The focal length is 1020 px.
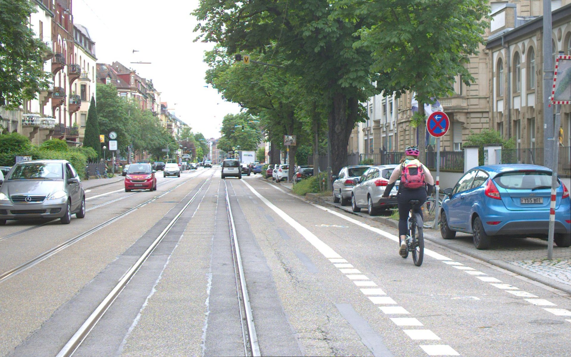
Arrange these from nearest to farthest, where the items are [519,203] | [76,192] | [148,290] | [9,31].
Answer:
[148,290], [519,203], [76,192], [9,31]

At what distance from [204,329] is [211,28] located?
38673 mm

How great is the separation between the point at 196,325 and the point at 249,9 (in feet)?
131

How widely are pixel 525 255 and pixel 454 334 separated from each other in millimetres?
7732

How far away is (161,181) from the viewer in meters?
54.3

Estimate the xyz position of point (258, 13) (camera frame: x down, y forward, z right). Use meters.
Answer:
(-7.29, 46.42, -1.13)

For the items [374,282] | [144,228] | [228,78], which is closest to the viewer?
[374,282]

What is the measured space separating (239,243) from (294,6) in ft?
95.1

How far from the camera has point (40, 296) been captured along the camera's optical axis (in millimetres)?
11198

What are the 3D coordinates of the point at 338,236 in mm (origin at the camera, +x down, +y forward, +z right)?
(1231, 20666, 1120)

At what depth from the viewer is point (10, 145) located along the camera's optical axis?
6177 cm

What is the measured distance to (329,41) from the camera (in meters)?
38.5

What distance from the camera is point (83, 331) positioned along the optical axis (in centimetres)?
906

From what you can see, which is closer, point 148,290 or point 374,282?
point 148,290

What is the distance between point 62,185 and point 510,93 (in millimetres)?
35874

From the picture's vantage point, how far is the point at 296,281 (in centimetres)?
1290

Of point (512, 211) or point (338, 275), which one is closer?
point (338, 275)

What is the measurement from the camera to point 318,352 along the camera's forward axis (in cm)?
826

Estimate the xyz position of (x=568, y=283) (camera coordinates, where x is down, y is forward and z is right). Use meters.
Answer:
(1.41, 13.34, 3.73)

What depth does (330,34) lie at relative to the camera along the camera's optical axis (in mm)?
38320

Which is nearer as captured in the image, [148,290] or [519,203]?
[148,290]

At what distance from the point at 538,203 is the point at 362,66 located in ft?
73.0

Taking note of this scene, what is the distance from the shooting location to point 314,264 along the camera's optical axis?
49.0ft
